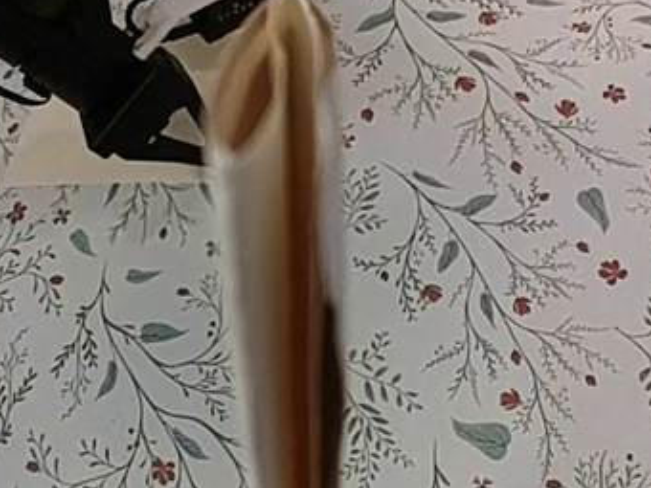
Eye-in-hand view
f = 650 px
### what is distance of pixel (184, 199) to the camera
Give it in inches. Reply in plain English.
Close to 17.5 in.

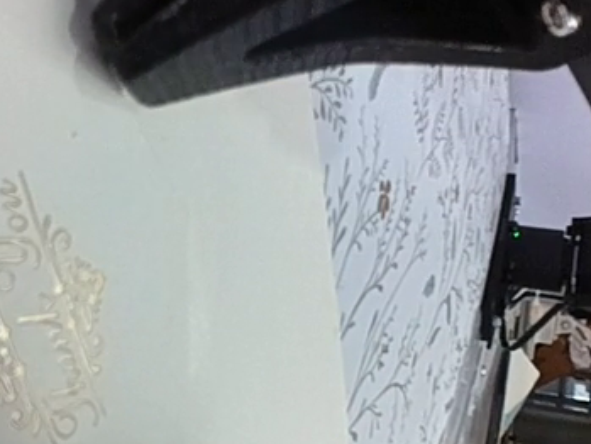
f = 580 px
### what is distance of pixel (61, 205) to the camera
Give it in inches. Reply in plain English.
Close to 2.6 in.

